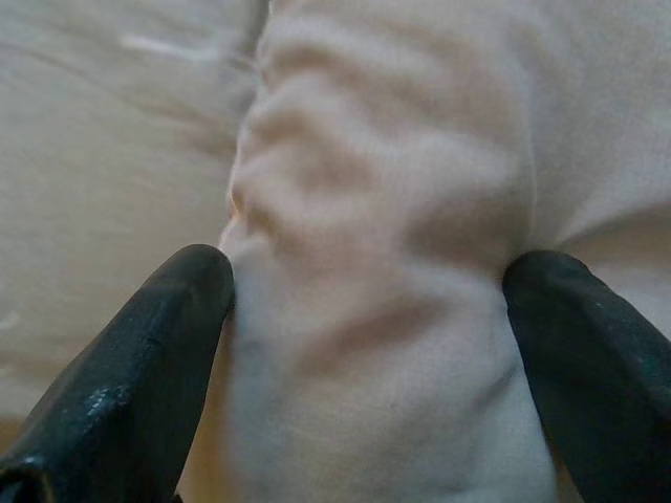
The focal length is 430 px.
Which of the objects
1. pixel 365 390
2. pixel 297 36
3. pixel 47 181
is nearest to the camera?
pixel 365 390

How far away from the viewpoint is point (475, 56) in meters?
0.082

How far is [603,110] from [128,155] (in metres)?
0.153

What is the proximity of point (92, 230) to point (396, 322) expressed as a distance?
12.7cm

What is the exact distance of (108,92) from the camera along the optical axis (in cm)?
15.8

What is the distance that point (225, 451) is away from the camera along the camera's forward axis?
0.084 metres

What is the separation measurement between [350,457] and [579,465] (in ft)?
0.128

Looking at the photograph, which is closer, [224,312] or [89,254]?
[224,312]

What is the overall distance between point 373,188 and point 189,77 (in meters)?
0.122

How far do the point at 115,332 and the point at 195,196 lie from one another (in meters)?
0.106

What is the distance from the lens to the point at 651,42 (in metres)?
0.091

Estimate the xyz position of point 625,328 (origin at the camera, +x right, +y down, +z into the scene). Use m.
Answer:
(0.045, 0.012, 0.066)

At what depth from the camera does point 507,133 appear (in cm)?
8.2

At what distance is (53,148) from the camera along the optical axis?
0.498 feet

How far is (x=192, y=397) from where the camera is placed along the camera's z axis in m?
0.073

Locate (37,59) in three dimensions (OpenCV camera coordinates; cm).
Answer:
(-11.1, -7.1, 15.3)

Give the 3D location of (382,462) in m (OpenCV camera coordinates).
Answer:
(0.007, 0.037, 0.074)

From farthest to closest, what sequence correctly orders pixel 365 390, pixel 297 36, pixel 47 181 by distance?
pixel 47 181 > pixel 297 36 > pixel 365 390

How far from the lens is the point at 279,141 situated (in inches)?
4.01

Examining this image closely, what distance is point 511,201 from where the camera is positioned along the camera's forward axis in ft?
0.274

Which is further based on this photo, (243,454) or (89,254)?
(89,254)

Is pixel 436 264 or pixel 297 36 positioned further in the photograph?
pixel 297 36

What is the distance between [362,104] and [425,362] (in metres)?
0.054
